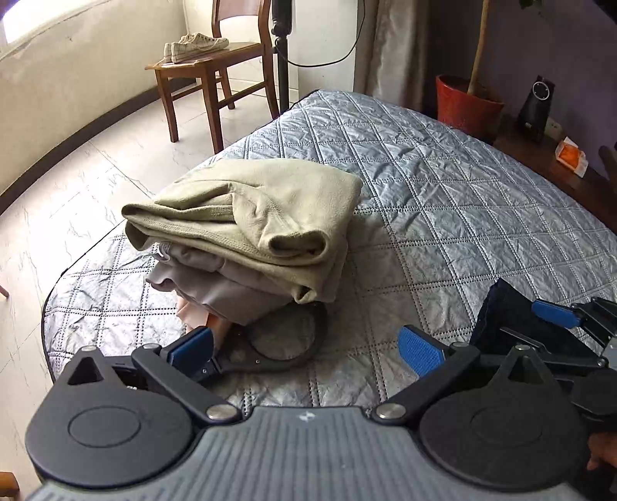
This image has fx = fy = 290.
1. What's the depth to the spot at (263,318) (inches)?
8.4 inches
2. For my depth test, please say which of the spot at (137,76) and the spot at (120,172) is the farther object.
the spot at (137,76)
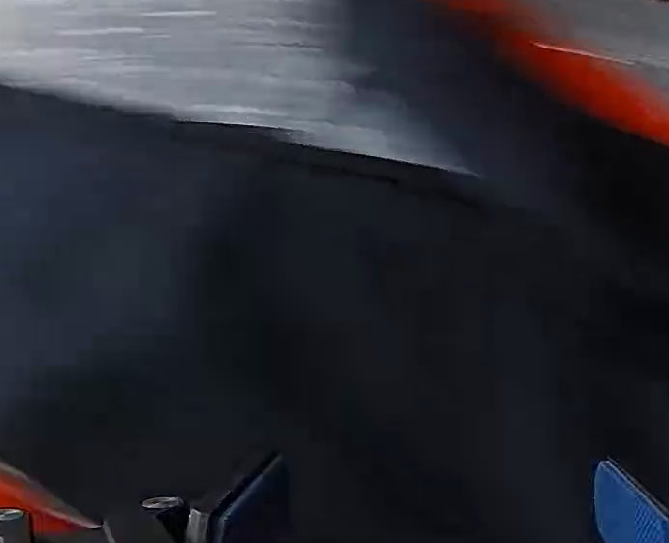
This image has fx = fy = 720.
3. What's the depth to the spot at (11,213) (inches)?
14.0 inches
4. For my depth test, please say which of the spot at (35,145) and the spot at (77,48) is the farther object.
the spot at (77,48)
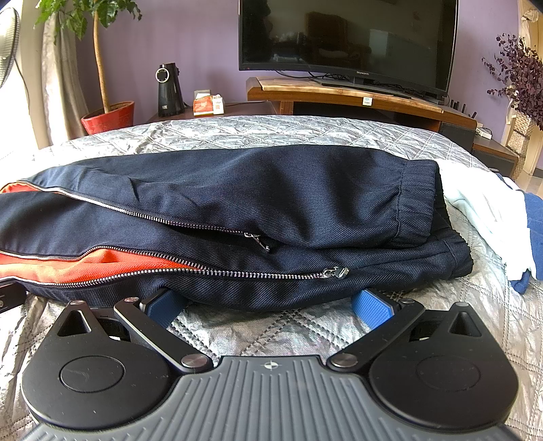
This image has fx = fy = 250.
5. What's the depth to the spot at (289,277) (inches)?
4.6 inches
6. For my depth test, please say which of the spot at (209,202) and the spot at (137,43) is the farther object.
the spot at (137,43)
